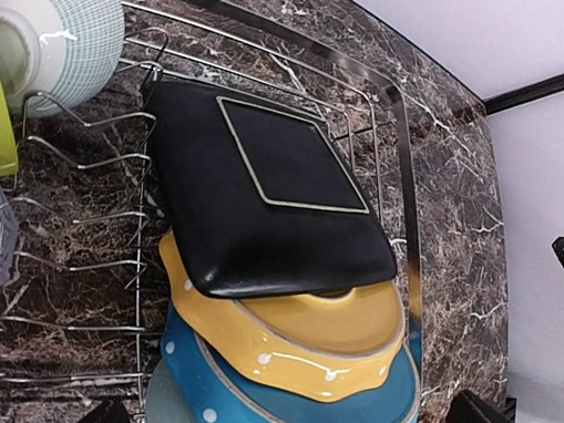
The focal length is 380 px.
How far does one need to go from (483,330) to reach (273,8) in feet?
2.07

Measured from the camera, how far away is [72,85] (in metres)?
0.18

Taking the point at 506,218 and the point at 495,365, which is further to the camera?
the point at 506,218

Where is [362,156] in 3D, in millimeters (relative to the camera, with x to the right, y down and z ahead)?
(101, -69, 467)

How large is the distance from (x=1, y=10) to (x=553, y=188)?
0.96 metres

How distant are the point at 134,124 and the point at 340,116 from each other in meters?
0.26

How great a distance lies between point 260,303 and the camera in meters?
0.21

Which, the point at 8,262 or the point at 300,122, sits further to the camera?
the point at 300,122

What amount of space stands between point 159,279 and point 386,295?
0.579 ft

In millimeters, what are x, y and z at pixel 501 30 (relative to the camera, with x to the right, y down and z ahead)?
(420, -350, 590)

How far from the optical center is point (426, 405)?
1.533ft

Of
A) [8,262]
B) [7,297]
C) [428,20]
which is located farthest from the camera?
[428,20]

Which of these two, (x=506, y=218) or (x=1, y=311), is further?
(x=506, y=218)

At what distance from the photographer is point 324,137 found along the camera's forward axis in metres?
0.32

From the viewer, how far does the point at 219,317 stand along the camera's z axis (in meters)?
0.19

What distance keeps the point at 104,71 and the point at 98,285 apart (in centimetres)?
15.2

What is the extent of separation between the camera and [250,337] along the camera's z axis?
188 mm

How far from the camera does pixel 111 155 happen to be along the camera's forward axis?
0.915 feet

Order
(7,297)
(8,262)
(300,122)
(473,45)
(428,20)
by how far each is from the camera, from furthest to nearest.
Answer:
(473,45) → (428,20) → (300,122) → (7,297) → (8,262)

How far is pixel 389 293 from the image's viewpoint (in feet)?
0.92

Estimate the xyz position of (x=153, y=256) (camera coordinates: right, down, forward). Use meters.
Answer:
(-0.101, 0.035, 0.287)

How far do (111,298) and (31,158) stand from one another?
4.79 inches

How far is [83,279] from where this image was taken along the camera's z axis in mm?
250
